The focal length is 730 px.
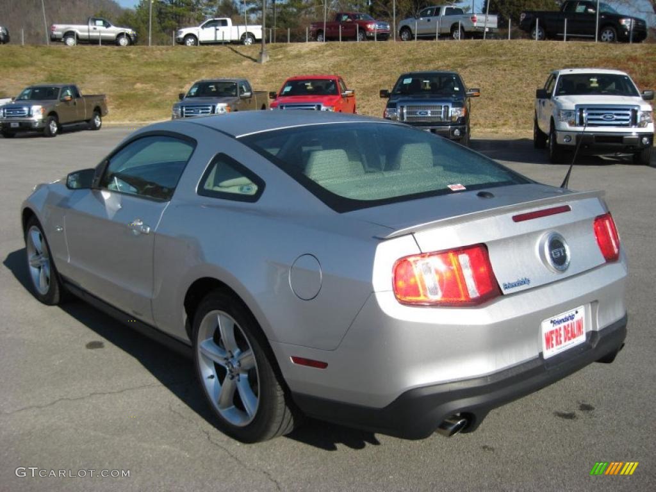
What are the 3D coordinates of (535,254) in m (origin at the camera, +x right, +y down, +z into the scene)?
(0.93, 0.04, 3.31)

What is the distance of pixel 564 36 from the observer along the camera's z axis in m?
38.5

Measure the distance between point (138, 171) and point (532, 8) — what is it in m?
60.2

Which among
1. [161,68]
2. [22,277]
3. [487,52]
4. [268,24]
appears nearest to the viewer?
[22,277]

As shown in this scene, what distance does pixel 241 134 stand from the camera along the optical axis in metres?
4.12

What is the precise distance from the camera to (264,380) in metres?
3.44

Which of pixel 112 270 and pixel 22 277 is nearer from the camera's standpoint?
pixel 112 270

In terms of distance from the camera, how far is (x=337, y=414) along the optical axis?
3215mm

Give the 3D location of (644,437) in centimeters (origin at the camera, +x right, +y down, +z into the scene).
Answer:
(160, 97, 370)

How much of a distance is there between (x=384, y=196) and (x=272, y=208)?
0.56 meters

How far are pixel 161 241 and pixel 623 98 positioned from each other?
43.7ft

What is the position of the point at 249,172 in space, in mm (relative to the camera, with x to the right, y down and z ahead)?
(-411, -388, 3842)

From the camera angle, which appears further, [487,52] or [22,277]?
[487,52]

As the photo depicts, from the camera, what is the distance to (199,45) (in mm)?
51250

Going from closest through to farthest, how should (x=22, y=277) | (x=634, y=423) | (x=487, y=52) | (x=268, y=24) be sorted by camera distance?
(x=634, y=423) < (x=22, y=277) < (x=487, y=52) < (x=268, y=24)

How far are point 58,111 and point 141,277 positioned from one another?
23565 millimetres

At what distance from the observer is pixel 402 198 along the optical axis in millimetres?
3596

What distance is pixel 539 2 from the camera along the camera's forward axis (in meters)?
59.7

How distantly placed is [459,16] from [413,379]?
42469mm

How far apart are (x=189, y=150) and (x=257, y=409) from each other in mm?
1636

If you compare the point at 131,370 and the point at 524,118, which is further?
the point at 524,118

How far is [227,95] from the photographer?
941 inches

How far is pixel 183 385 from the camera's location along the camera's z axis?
4.45m
